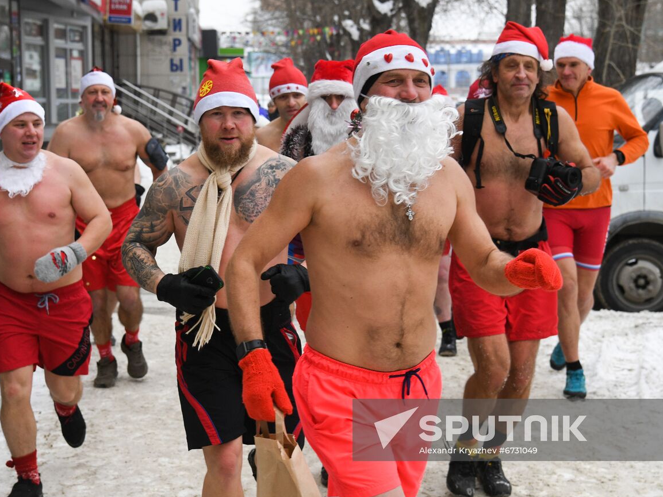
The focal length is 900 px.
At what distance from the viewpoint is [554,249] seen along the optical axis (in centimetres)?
584

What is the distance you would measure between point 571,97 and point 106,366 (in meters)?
3.86

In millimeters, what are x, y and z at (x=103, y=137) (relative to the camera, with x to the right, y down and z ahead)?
(-1744, -852, 6891)

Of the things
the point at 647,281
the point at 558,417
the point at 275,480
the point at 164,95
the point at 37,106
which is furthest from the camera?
the point at 164,95

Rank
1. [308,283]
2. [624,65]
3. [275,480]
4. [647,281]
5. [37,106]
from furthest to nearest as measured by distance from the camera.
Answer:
[624,65] → [647,281] → [37,106] → [308,283] → [275,480]

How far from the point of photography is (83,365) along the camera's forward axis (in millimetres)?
4717

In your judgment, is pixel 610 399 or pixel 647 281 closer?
pixel 610 399

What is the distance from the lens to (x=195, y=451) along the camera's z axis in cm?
524

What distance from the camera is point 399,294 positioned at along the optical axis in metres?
3.01

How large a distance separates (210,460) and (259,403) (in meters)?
0.90

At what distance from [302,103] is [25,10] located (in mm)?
17198

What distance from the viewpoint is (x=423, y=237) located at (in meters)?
3.02

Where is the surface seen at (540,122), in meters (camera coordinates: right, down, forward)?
(1.10, -0.66, 4.77)

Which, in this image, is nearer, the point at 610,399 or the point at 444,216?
the point at 444,216

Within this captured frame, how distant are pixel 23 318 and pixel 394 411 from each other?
230 centimetres

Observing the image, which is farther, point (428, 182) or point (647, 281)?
point (647, 281)

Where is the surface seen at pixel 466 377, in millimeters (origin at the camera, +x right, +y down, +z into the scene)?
(1001, 962, 6724)

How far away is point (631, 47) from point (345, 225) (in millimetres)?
11969

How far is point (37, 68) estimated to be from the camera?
23.2 m

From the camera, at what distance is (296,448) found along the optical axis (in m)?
2.75

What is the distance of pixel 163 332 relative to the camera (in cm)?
822

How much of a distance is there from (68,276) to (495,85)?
246 centimetres

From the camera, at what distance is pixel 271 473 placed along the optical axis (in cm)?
274
